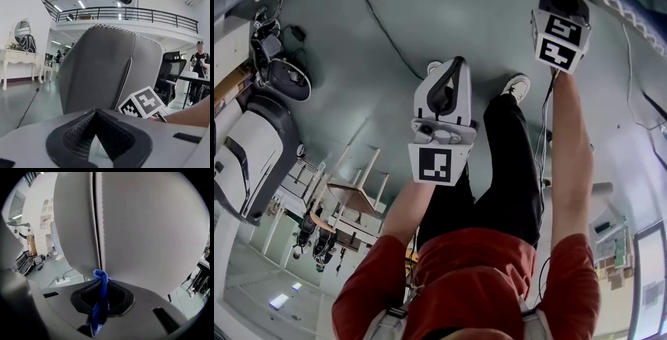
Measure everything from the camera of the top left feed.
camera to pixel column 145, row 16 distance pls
Roughly 3.2 m.

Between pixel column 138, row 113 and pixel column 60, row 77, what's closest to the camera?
Looks like pixel column 138, row 113.

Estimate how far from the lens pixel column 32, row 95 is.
About 1.3 m.

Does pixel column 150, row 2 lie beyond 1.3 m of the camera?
yep

